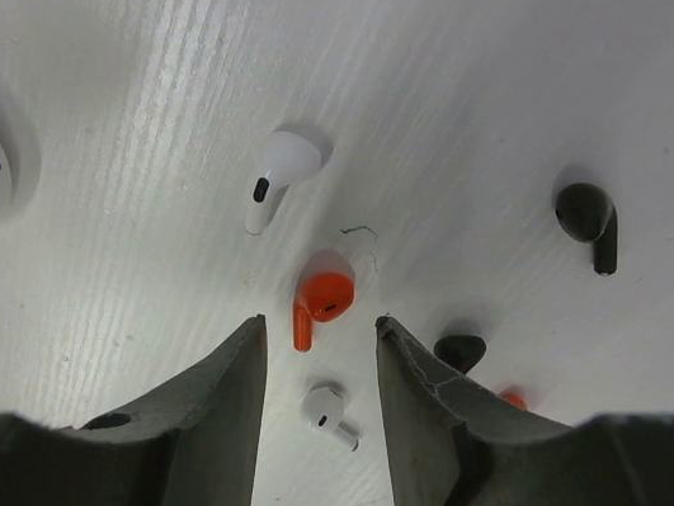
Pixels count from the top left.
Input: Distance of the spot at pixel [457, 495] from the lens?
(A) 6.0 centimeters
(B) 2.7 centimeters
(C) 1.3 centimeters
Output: (A) 6.0 centimeters
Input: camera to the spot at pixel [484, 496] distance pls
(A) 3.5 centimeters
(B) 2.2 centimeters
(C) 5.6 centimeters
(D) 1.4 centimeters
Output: (C) 5.6 centimeters
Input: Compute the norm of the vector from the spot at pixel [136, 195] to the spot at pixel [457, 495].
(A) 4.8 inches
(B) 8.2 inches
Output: (A) 4.8 inches
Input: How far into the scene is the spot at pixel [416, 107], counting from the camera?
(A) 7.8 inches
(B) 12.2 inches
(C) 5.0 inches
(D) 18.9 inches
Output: (C) 5.0 inches
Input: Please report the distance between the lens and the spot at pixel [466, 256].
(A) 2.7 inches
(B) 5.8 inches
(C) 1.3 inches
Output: (B) 5.8 inches
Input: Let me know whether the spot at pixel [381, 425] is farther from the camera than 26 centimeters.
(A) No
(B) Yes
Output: (A) No
